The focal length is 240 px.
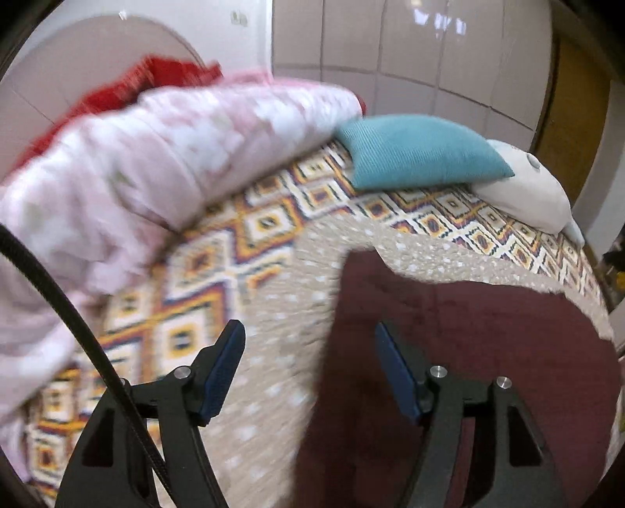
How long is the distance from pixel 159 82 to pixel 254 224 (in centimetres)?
80.9

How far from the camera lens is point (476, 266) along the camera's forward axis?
0.36 meters

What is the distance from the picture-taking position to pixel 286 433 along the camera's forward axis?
0.19 metres

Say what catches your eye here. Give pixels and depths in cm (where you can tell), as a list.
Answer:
- pink quilt [137,164]: 26.0 cm
- maroon garment [461,352]
- red cloth [129,82]
- teal cushion [414,152]: 44.7 cm
- patterned bedspread [242,235]: 40.3 cm
- white plush [531,192]

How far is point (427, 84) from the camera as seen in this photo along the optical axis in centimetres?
119.0

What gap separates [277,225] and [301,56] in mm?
1770

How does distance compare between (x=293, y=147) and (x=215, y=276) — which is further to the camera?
(x=293, y=147)

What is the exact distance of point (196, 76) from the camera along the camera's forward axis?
2.062 feet

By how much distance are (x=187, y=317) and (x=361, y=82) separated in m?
1.83

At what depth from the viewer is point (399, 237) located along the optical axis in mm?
404

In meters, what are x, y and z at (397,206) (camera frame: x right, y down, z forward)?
(0.185, -0.116, 0.481)

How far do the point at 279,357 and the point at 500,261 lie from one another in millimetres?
441

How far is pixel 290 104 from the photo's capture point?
19.83 inches

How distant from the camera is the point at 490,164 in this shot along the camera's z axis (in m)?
0.42

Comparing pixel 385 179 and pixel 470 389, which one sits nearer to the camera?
pixel 470 389

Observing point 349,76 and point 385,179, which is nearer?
point 385,179

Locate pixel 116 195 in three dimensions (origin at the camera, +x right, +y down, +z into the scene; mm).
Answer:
(-274, -92, 248)

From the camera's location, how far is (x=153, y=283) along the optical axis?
319mm
